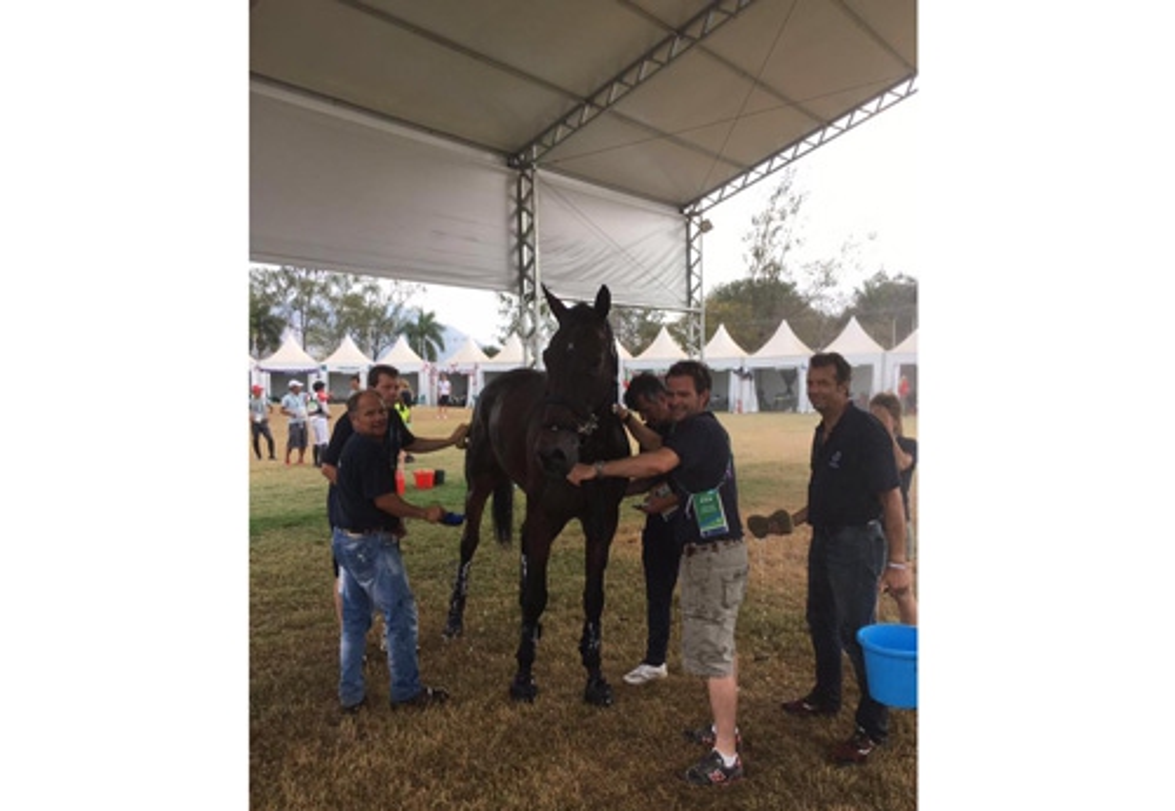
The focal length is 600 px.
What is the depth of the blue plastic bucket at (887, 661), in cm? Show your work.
Edge pixels: (887, 622), (887, 707)
Real size ≈ 28.1 cm
Size in the image = 707 - 622 = 85 px
Depth = focal length * real size / size in the image = 600 * 28.1 / 85 = 198.4 cm
